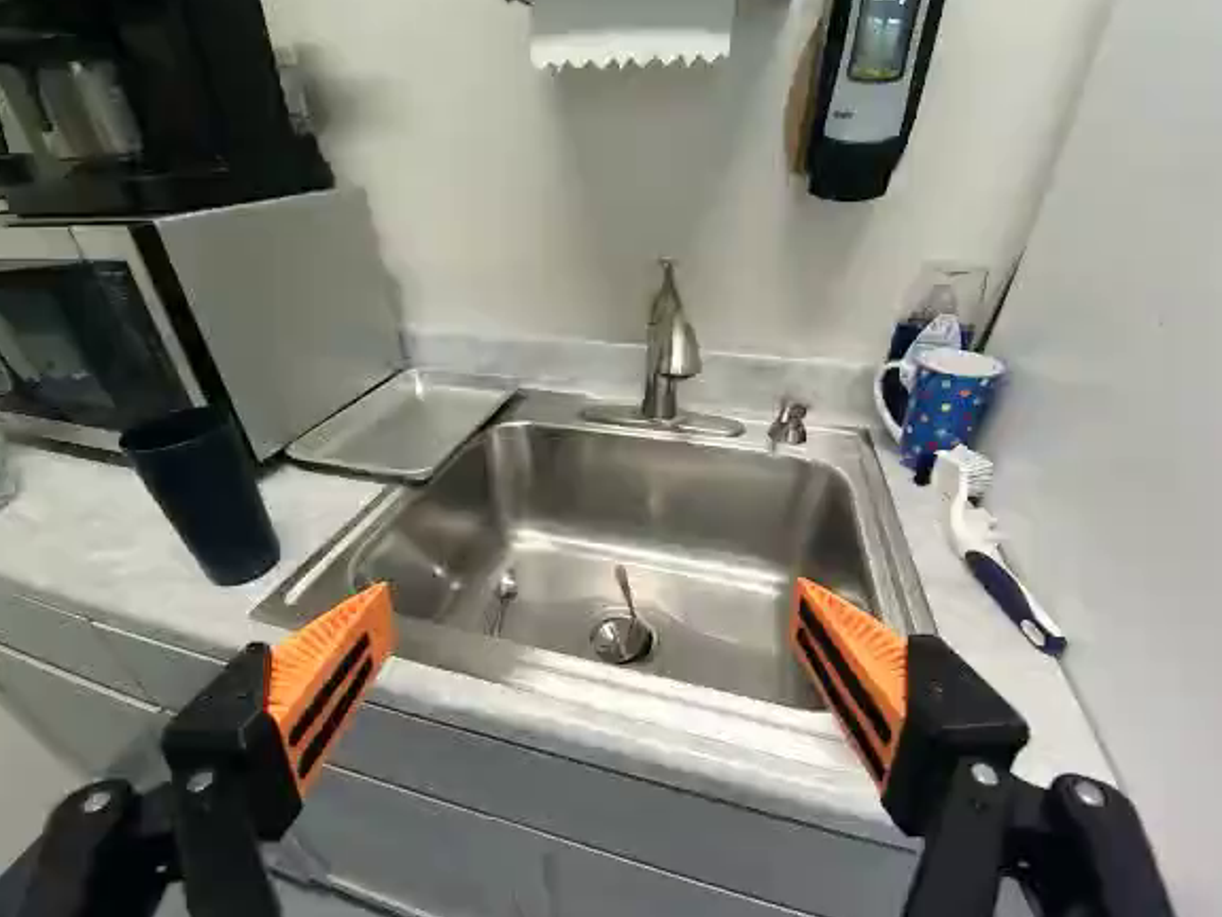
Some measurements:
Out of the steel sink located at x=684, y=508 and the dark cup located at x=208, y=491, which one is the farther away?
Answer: The steel sink.
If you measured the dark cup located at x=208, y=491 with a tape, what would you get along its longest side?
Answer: 0.181 m.
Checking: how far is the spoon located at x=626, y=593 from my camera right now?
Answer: 0.784 m.
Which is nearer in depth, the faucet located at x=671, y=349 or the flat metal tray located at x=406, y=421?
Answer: The faucet.
